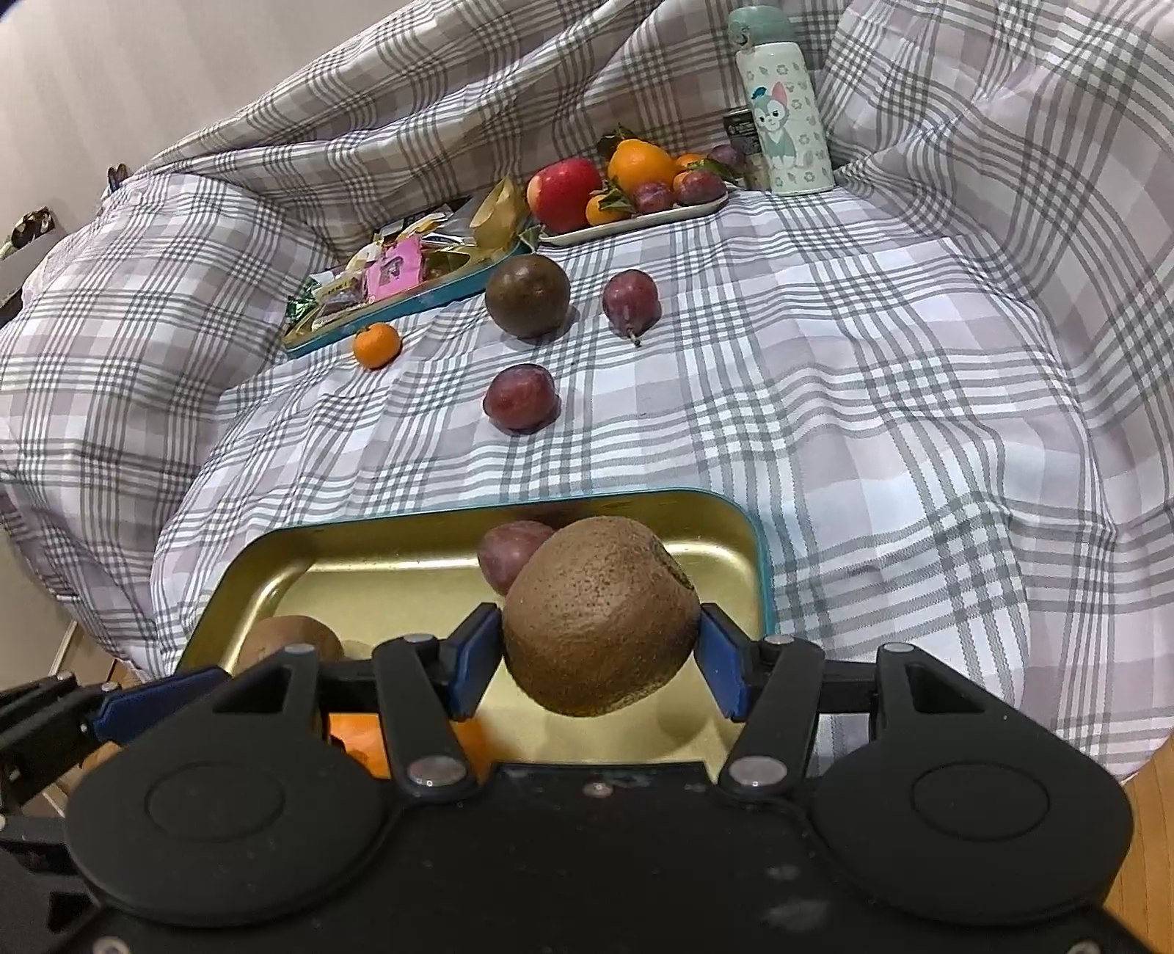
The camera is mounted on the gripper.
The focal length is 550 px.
If the two objects were slid sideways until they lined up along the camera's line of sight, which would block the other from view, the plum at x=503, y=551 or the kiwi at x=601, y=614?
1) the kiwi
2) the plum
1)
Would the lens need a shorter focus distance for the kiwi than for the plum?
1) yes
2) no
1)
